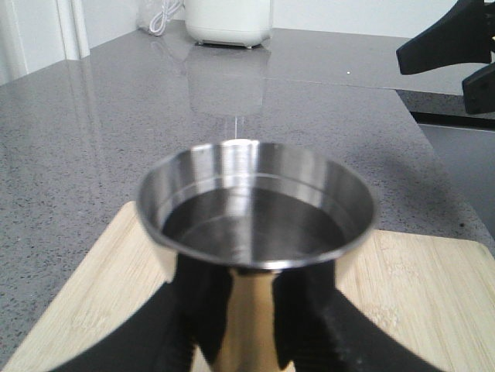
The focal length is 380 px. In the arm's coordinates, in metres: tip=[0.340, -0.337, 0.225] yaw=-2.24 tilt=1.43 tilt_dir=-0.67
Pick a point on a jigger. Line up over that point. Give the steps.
Jigger: pixel (258, 217)
Going straight down, the gripper lands at: (246, 278)
Offset right in the picture: about 0.003 m
Offset up in the picture: about -0.004 m
Picture right, in the arm's axes = (cos(yaw), sin(yaw)) = (cos(-2.24), sin(-2.24)) = (-0.620, -0.784)
Picture up, in the arm's axes = (-sin(yaw), cos(yaw)) = (0.784, -0.620)
Move = offset right * picture right + offset up * picture up = 0.003 * (-0.620, -0.784) + (-0.004) * (0.784, -0.620) = (-0.005, 0.000) m
New position = tip + move = (0.340, -0.337) + (-0.005, 0.000) = (0.335, -0.337) m
Length of the move = sqrt((-0.005)^2 + 0.000^2) = 0.005 m
Lined up before the move (within 0.02 m)? 0.005 < 0.02, so yes
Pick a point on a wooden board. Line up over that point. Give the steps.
Wooden board: pixel (423, 287)
Going straight down, the gripper lands at: (246, 278)
Offset right in the picture: about 0.115 m
Offset up in the picture: about 0.093 m (measured in the arm's xy plane; from this camera angle, the point appears below the landing spot)
Picture right, in the arm's axes = (cos(yaw), sin(yaw)) = (cos(-2.24), sin(-2.24)) = (-0.620, -0.784)
Picture up, in the arm's axes = (-sin(yaw), cos(yaw)) = (0.784, -0.620)
Move = offset right * picture right + offset up * picture up = 0.115 * (-0.620, -0.784) + 0.093 * (0.784, -0.620) = (0.002, -0.148) m
New position = tip + move = (0.340, -0.337) + (0.002, -0.148) = (0.342, -0.485) m
Length of the move = sqrt(0.002^2 + (-0.148)^2) = 0.148 m
Lined up before the move (within 0.02 m)? 0.148 >= 0.02, so no
